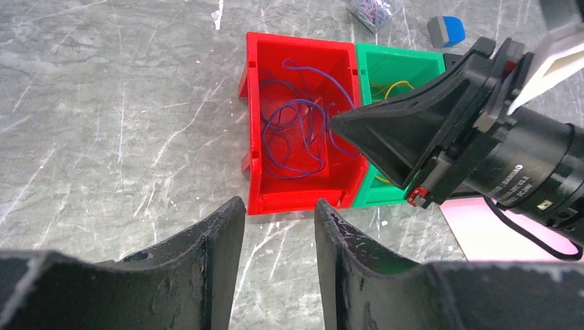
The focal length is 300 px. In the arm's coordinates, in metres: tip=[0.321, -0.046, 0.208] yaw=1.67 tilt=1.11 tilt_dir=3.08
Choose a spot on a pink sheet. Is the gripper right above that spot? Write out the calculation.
Pink sheet: pixel (489, 242)
Where the gripper would land: (231, 214)
Offset right in the picture ≈ 0.380 m
Offset up in the picture ≈ -0.032 m
Picture right, in the arm's axes = (cos(yaw), sin(yaw)) = (cos(1.67), sin(1.67)) = (-0.099, 0.995)
Picture up, in the arm's axes = (-sin(yaw), cos(yaw)) = (-0.995, -0.099)
Move = offset right · picture right + offset up · picture up = 0.380 · (-0.099, 0.995) + (-0.032) · (-0.995, -0.099) = (-0.006, 0.381) m
New position = tip + move = (0.321, -0.046) + (-0.006, 0.381) = (0.315, 0.335) m
Distance to move = √((-0.006)² + 0.381²) = 0.381 m
Lined up (within 0.02 m)? 0.381 ≥ 0.02, so no
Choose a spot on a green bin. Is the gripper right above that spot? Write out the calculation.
Green bin: pixel (390, 64)
Where the gripper would land: (231, 214)
Offset right in the picture ≈ 0.173 m
Offset up in the picture ≈ 0.183 m
Picture right, in the arm's axes = (cos(yaw), sin(yaw)) = (cos(1.67), sin(1.67)) = (-0.099, 0.995)
Picture up, in the arm's axes = (-sin(yaw), cos(yaw)) = (-0.995, -0.099)
Move = offset right · picture right + offset up · picture up = 0.173 · (-0.099, 0.995) + 0.183 · (-0.995, -0.099) = (-0.199, 0.154) m
New position = tip + move = (0.321, -0.046) + (-0.199, 0.154) = (0.122, 0.108) m
Distance to move = √((-0.199)² + 0.154²) = 0.252 m
Lined up (within 0.02 m)? 0.252 ≥ 0.02, so no
